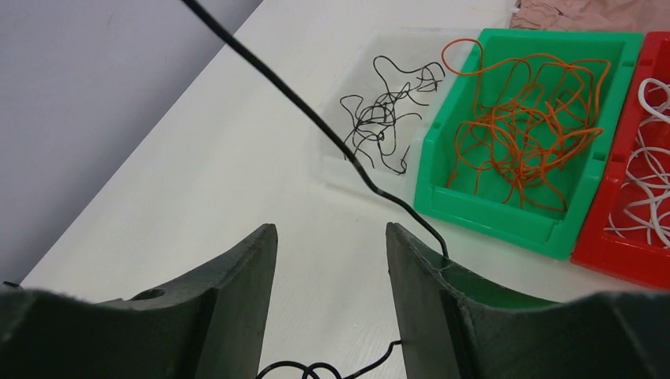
Going sideways, which direction moves the gripper toward the bright green tray located at (543, 229): right or left?
A: left
B: right
Answer:
B
From the gripper's fingertips, is the red tray located at (631, 260) at most 470 millimetres away in a straight line?
A: No
B: Yes
Answer:
B
If the gripper moves 80 millimetres forward, will its fingertips undershoot the bright green tray located at (543, 229)?
A: Yes
B: No
Answer:
B
